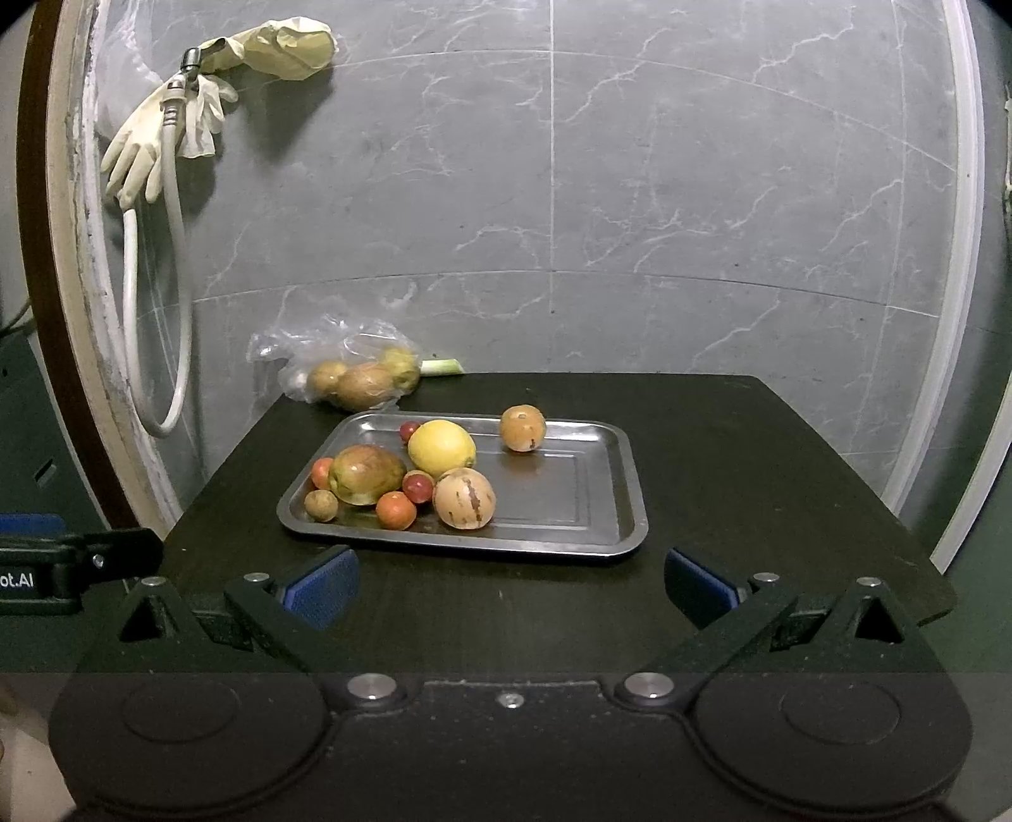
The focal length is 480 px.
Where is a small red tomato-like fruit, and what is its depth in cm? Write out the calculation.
Position in the image: (395, 512)
Endpoints: (381, 497), (408, 526)
Size in pixels = sqrt((408 - 381)^2 + (526 - 497)^2) = 40 px
Physical size ≈ 3.1 cm
Depth = focal length * physical size / size in pixels = 480 * 3.1 / 40 = 37.2 cm
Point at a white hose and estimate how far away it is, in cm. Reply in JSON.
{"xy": [184, 284], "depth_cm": 51.3}
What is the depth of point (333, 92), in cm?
45.2
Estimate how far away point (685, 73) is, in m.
0.451
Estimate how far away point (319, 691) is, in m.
0.052
